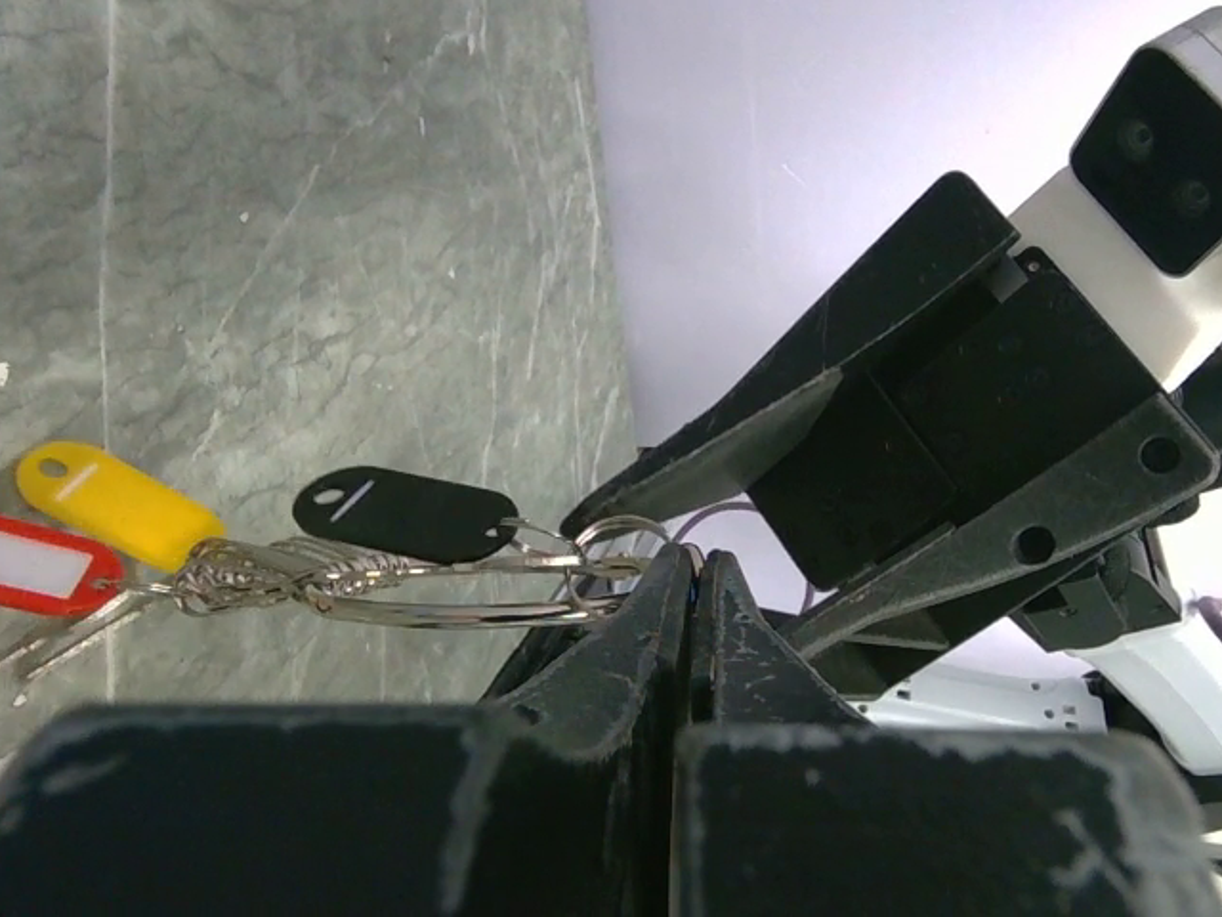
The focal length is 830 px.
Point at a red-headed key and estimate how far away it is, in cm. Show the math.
Pixel: (4, 562)
Edges: (9, 606), (29, 524)
Size in pixels = √((29 − 9)² + (606 − 524)²) = 84 px
Physical size ≈ 1.8 cm
Depth = focal length × physical size ÷ size in pixels = 830 × 1.8 ÷ 84 = 17.8 cm
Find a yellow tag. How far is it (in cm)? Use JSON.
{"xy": [83, 486], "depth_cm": 20.1}
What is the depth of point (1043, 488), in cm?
17.6
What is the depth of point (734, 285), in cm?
69.6
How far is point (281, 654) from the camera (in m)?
0.288
